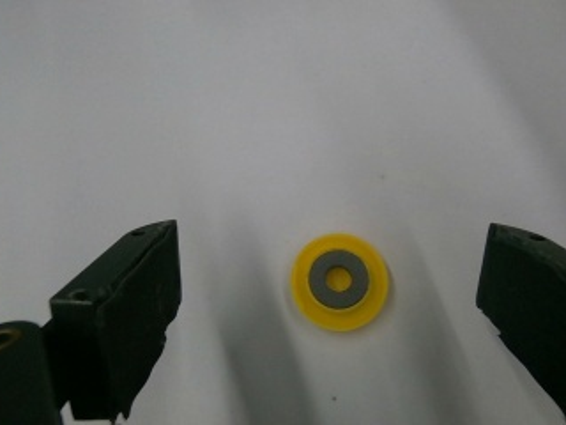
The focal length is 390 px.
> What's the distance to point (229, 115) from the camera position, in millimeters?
150 mm.
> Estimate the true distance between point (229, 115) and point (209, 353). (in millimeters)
87 mm.
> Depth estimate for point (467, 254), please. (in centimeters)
12.2 cm.
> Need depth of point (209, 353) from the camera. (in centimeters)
11.9 cm.
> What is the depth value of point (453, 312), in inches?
4.6 in.
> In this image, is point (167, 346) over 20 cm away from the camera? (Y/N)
N.
